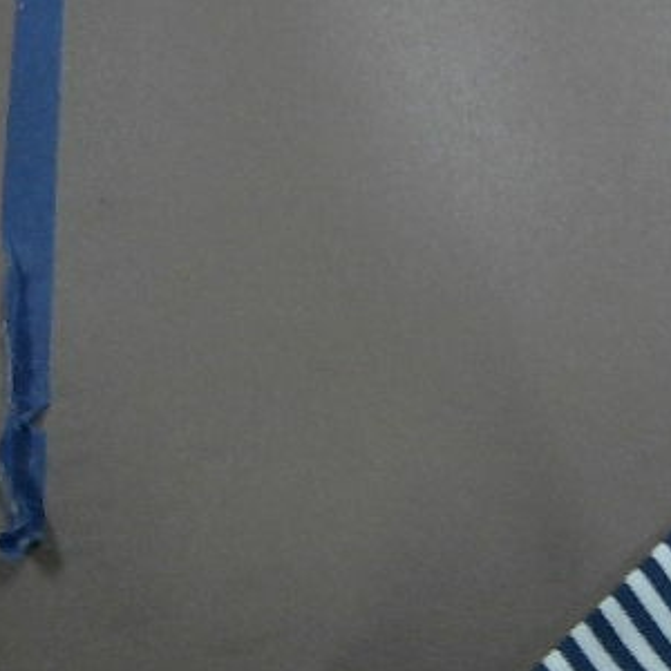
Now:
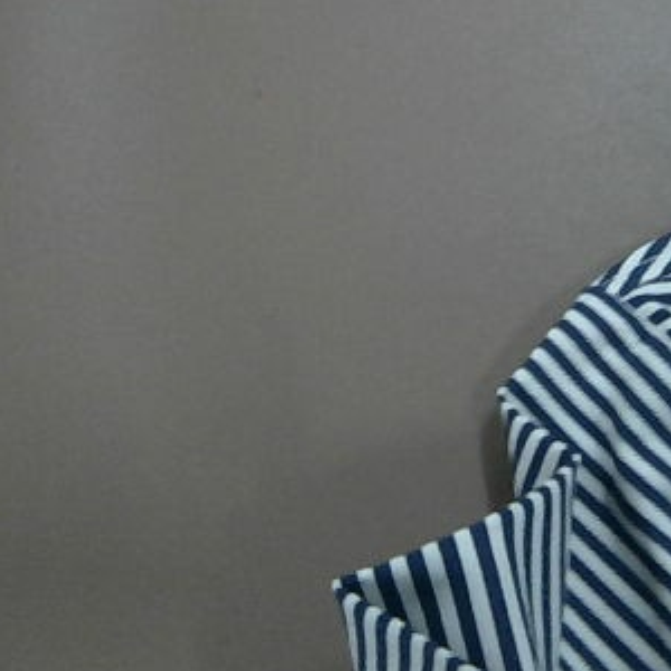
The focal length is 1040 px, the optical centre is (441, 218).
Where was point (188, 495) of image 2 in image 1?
[586, 294]
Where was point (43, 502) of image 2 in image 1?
[411, 300]
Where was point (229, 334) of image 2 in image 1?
[607, 110]
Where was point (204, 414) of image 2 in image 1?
[591, 202]
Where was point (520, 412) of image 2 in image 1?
out of view
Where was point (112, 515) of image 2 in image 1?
[497, 316]
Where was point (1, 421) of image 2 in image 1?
[347, 208]
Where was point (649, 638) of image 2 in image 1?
out of view
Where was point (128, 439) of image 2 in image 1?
[503, 229]
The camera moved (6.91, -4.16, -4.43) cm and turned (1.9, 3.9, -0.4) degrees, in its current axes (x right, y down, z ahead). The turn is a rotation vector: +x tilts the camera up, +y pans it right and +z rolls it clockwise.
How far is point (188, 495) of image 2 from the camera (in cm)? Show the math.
In image 1: (586, 294)
Lens distortion: small
Corrected for the turn = (586, 294) rotated by (-1.9, -3.9, 0.4) degrees = (514, 329)
Parallax in x = 514 - 188 = 326 px
Pixels from centre = 514 - 441 = 73 px
Depth = (focal length × move right - pixels from centre × move ahead) / parallax = (1040 × 6.91 - 73 × (-4.43)) / 326 = (7186.4 - (-323.39)) / 326 = 7509.79 / 326 = 23.0 cm
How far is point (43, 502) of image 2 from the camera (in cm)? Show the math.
In image 1: (411, 300)
Lens distortion: small
Corrected for the turn = (411, 300) rotated by (-1.9, -3.9, 0.4) degrees = (339, 335)
Parallax in x = 339 - 43 = 296 px
Pixels from centre = 339 - 441 = -102 px
Depth = (focal length × move right - pixels from centre × move ahead) / parallax = (1040 × 6.91 - (-102) × (-4.43)) / 296 = (7186.4 - 451.86) / 296 = 6734.54 / 296 = 22.8 cm
